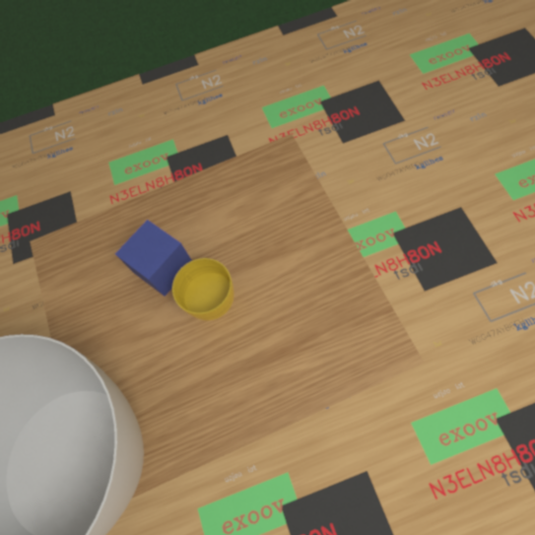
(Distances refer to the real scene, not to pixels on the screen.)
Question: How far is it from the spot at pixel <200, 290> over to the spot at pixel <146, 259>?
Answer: 7 cm

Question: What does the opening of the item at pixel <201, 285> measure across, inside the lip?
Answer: 6 cm

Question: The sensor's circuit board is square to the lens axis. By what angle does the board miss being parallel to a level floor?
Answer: 25°

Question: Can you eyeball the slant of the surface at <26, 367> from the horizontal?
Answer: 78°

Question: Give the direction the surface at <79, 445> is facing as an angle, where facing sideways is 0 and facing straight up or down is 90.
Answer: 90°

